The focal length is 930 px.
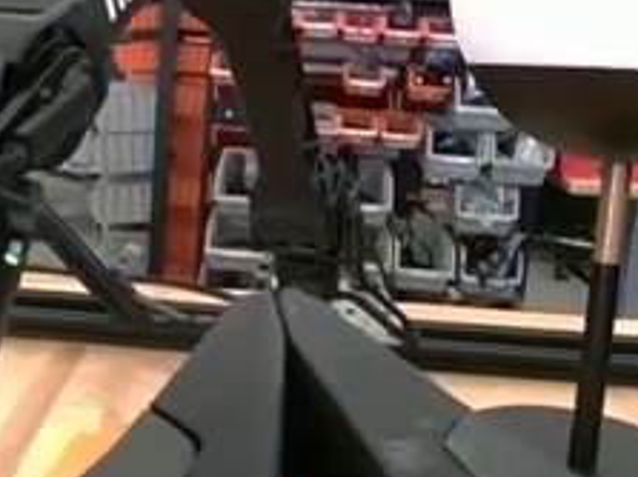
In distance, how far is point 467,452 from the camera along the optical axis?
0.231 feet

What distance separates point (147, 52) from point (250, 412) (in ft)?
8.573

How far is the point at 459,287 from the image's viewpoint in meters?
2.339

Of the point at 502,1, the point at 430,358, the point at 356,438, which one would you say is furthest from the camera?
the point at 430,358

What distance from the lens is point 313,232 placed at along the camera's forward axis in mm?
734

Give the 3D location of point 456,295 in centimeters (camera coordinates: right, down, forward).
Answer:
(31.5, 13.2, 230.4)

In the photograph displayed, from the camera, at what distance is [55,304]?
2.581ft

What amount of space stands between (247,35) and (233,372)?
1.670ft

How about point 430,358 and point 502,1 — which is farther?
point 430,358

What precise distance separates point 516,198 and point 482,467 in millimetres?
2329

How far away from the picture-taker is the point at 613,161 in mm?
532

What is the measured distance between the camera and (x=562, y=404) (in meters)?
0.727

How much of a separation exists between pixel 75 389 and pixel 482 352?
32.9cm

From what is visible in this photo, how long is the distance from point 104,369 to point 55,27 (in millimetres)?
415

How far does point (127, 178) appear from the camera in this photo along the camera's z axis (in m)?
2.649

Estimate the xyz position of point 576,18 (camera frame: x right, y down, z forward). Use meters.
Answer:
(0.125, -0.110, 0.477)

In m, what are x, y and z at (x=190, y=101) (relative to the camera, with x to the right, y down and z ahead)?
(-0.367, -0.387, 2.577)

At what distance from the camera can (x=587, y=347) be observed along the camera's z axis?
57.4 centimetres

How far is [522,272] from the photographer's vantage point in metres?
2.401

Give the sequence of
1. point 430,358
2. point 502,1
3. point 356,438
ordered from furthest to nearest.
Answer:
point 430,358 → point 502,1 → point 356,438

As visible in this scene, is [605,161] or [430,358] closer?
[605,161]

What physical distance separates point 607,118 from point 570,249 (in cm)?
209.2
